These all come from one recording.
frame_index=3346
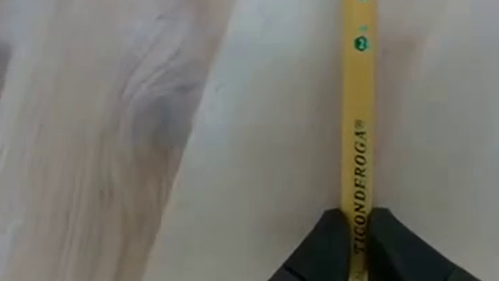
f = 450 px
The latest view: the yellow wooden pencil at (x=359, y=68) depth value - 8.5 cm.
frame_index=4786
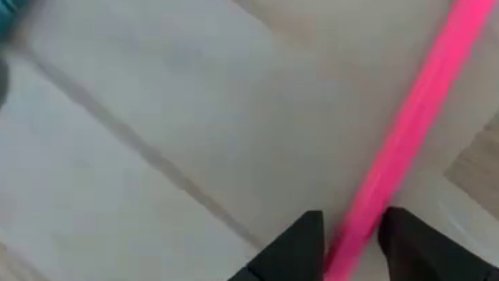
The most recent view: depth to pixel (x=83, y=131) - 10.3 cm.
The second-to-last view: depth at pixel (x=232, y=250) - 9.7 cm.
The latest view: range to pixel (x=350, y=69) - 8.8 cm.
